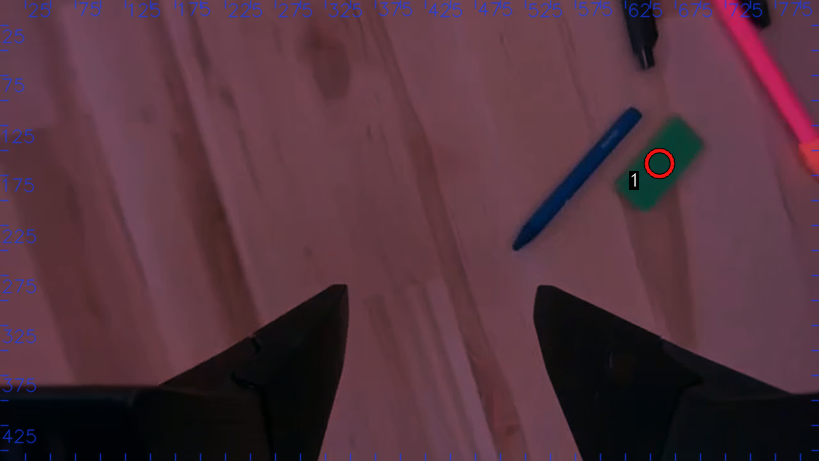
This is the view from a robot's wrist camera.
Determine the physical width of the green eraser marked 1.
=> Roughly 0.023 m
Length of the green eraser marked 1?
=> Roughly 0.049 m
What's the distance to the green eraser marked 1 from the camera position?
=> Roughly 0.201 m
